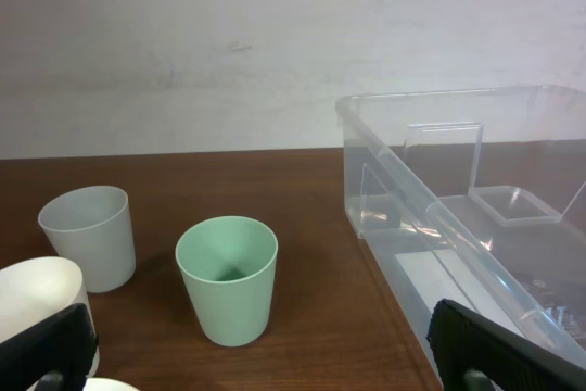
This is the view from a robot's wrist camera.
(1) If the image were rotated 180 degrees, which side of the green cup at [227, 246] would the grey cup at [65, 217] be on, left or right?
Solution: right
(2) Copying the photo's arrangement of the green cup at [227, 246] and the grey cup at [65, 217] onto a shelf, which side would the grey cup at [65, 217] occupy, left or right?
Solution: left
